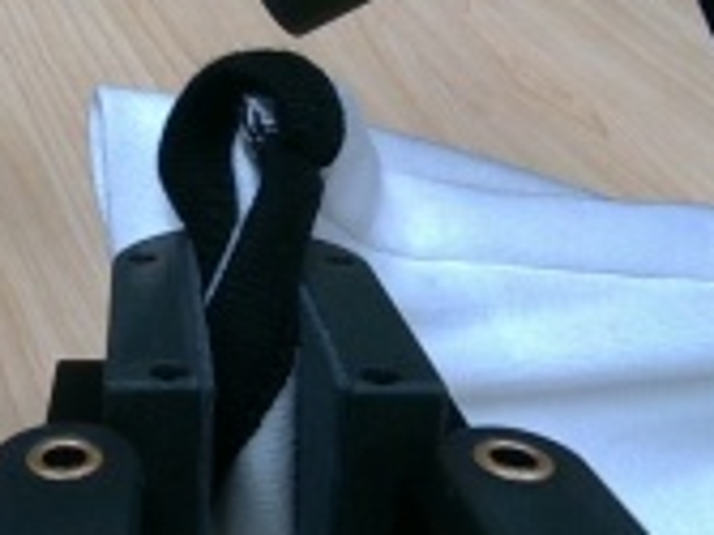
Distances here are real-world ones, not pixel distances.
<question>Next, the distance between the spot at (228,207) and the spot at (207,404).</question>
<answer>Approximately 1.8 inches.</answer>
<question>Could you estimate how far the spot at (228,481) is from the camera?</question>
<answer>Estimated at 3.6 inches.</answer>
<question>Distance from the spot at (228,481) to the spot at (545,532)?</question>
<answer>roughly 1.4 inches</answer>
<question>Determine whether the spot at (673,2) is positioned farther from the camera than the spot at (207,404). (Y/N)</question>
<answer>Y</answer>
